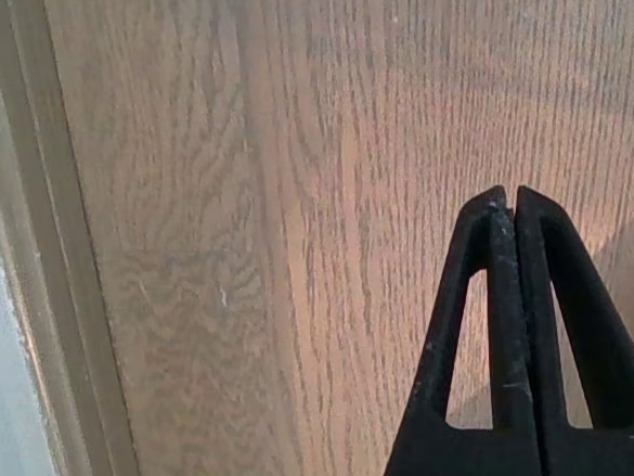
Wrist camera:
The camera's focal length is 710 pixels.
[request] From this vantage point, how far off is pixel (334,29)? (in inches) Return JSON.
[reply] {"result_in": 17.3}
[request] Distance between pixel (52,56) and the baseboard at (28,207) please
(in inches) Return JSON.
[reply] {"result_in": 3.7}
[request] closer one? the baseboard at (28,207) / pixel (392,368)
Return JSON.
[reply] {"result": "baseboard at (28,207)"}
[request] So how far is pixel (392,368) from pixel (59,373)? (in inches) Return JSON.
[reply] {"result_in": 8.8}
[request] Is pixel (59,373) in excess of 40 in from the lens? Return JSON.
[reply] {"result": false}
[request] How far off is pixel (313,355) from whoever took this picture? (in inches) Return JSON.
[reply] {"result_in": 21.1}
[request] Work out how far pixel (52,56) is from the camera's viewpoint. (in inches) Return JSON.
[reply] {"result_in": 18.6}
[request] Along the viewing direction, how far away is pixel (36,301)? (in inches) Return JSON.
[reply] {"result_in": 18.7}
